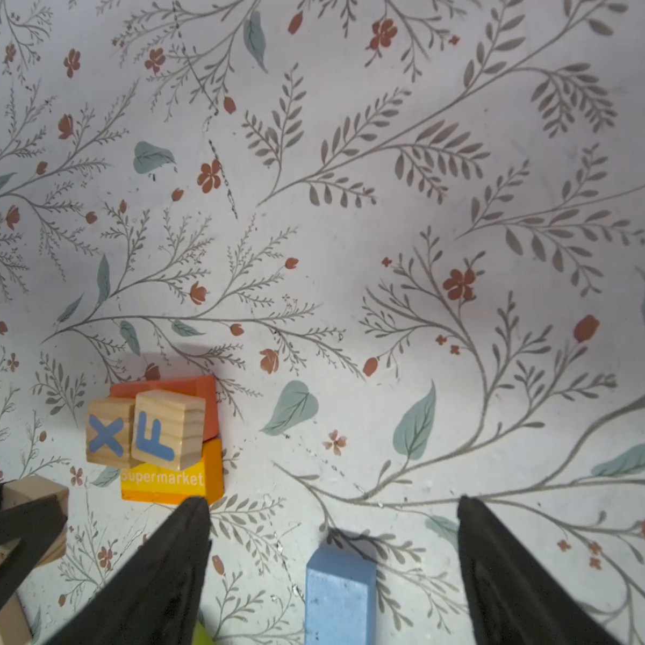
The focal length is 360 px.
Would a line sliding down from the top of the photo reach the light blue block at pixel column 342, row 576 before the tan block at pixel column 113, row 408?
No

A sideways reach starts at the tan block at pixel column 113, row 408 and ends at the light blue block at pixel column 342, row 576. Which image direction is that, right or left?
Right

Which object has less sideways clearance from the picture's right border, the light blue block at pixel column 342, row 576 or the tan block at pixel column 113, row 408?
The light blue block

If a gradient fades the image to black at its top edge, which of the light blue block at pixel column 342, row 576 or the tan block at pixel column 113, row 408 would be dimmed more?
The tan block

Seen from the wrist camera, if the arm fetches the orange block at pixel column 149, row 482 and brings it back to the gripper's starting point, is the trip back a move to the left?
No

